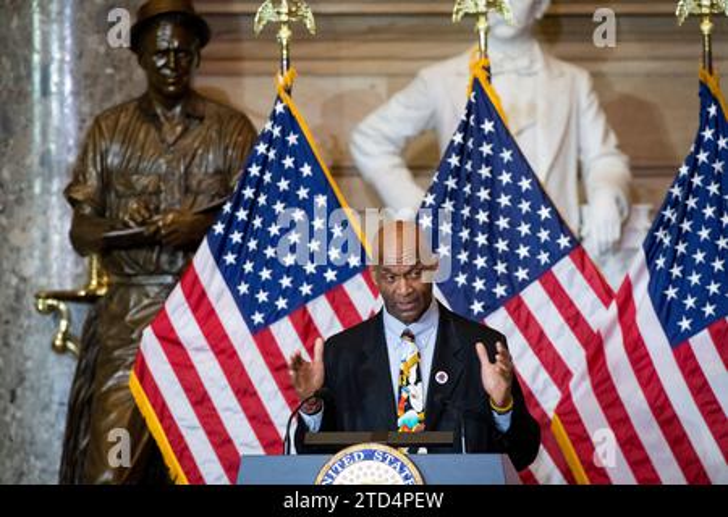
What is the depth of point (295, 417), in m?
11.500
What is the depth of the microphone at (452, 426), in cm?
1160.2
